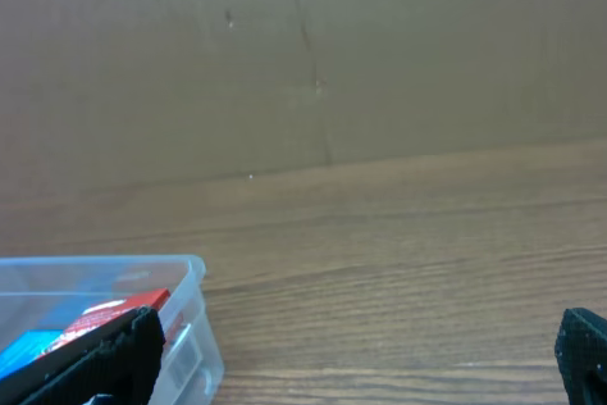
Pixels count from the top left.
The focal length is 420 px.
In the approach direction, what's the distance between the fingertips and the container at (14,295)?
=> The container at (14,295) is 0.197 metres ahead.
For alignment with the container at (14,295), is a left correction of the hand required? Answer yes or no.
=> yes
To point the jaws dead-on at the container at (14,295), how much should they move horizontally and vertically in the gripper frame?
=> The gripper should go 0.283 metres to the left and 0.159 metres down.
